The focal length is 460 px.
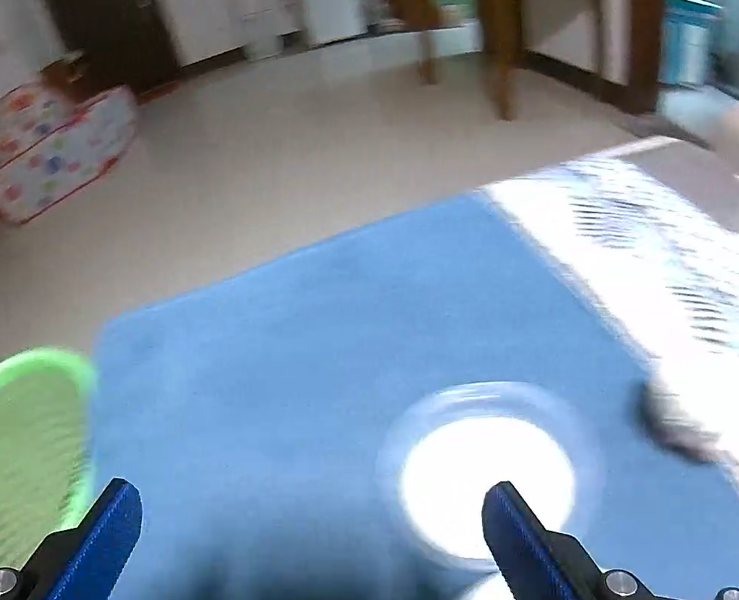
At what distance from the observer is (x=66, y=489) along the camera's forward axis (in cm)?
44.6

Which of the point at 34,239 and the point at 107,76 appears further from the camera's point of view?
the point at 107,76

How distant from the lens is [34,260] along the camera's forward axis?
6.154 feet

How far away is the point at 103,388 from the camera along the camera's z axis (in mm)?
277

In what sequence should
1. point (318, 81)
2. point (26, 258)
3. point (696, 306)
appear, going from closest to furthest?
point (696, 306) → point (26, 258) → point (318, 81)

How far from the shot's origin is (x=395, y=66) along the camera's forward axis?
299.9cm

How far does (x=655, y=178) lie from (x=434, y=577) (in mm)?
404

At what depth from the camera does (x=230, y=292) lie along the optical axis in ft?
1.08

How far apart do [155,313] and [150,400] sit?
8.0cm

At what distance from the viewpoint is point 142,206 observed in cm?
201.1

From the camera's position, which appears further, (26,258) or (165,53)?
(165,53)

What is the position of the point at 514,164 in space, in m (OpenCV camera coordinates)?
(0.603, -0.565, 1.791)

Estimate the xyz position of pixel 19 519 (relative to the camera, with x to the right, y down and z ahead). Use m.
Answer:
(-0.405, 0.249, 0.380)

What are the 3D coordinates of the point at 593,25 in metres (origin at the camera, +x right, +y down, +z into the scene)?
(1.288, -1.559, 2.032)

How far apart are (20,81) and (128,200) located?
2001 millimetres

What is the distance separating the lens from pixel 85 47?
3.30 meters

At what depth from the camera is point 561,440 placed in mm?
214

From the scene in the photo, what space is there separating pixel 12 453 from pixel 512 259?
0.54 m

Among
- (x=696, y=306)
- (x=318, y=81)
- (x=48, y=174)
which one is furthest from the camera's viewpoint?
(x=318, y=81)

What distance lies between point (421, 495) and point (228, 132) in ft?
8.76

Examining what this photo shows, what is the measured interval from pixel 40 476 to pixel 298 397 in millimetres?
405

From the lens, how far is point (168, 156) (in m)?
2.44
